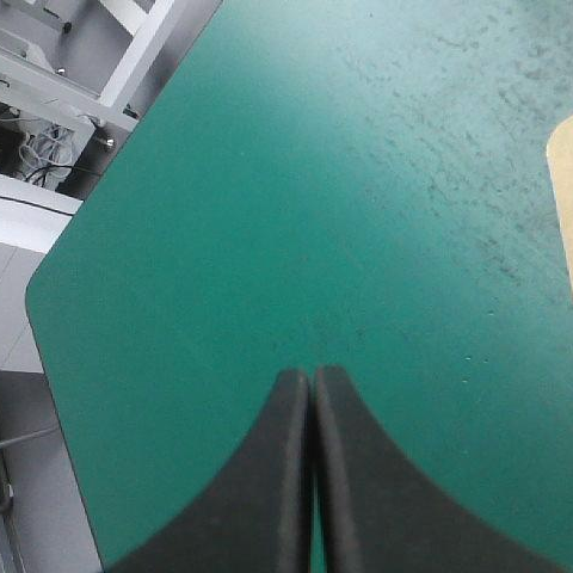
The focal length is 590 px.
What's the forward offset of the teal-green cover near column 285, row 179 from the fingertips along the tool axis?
0.366 meters.
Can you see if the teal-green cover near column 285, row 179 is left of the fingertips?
Yep.
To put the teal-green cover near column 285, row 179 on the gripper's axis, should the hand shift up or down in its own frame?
Down.
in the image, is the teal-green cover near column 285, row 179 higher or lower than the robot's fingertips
Higher.
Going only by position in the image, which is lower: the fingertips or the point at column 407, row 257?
The fingertips.
